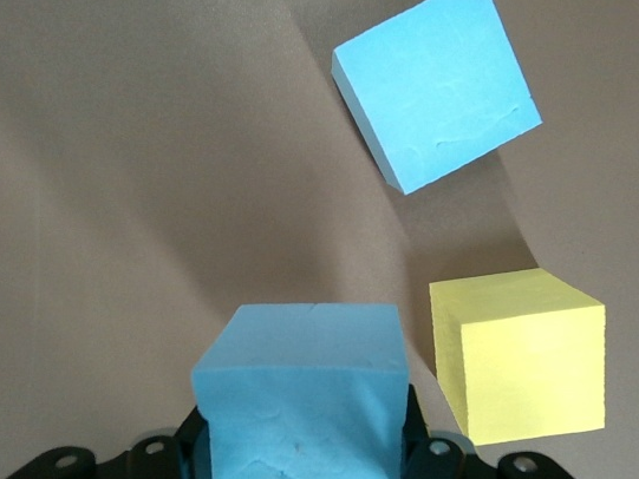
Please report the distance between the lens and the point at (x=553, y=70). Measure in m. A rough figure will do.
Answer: 0.22
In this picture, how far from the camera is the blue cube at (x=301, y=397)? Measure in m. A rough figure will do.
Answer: 0.13
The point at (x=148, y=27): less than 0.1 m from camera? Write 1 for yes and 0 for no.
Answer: 0
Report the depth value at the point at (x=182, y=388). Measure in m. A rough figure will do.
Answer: 0.26
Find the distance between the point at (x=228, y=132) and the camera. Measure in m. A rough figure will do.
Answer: 0.23
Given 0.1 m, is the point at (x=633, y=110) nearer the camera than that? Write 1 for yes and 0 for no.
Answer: 0
